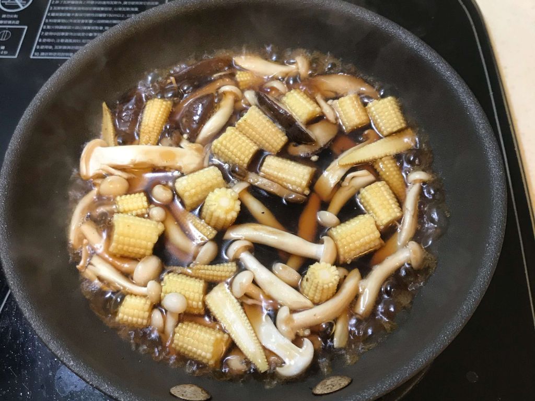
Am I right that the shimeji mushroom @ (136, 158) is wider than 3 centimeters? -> No
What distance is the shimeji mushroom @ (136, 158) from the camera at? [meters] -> Roughly 0.281 meters.
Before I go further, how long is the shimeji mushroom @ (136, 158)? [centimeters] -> It's 5.9 centimeters long.
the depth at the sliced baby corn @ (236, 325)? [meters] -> It's 0.252 meters away.
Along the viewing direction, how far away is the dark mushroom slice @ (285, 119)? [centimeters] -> 28.5 centimeters from the camera.
